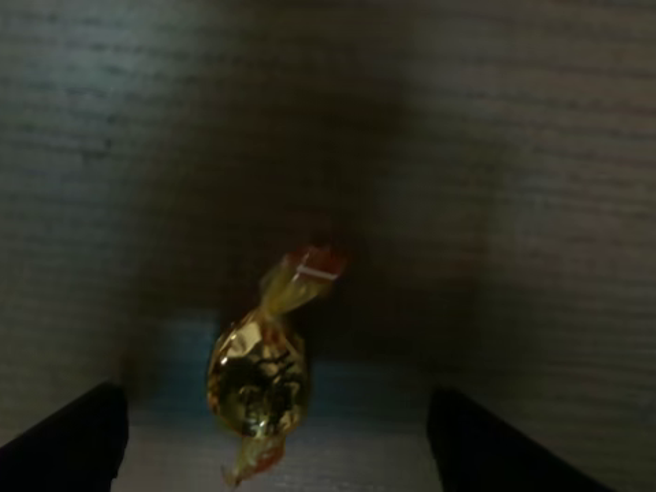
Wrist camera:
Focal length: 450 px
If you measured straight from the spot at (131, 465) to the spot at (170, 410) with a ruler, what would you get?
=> around 0.8 in
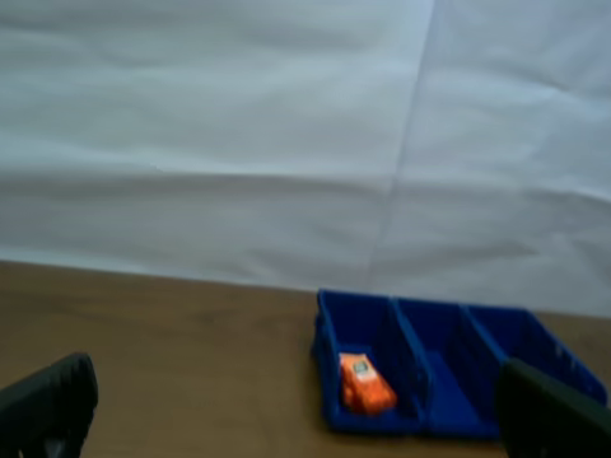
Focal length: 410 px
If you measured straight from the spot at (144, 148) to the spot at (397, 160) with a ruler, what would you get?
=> around 14.4 in
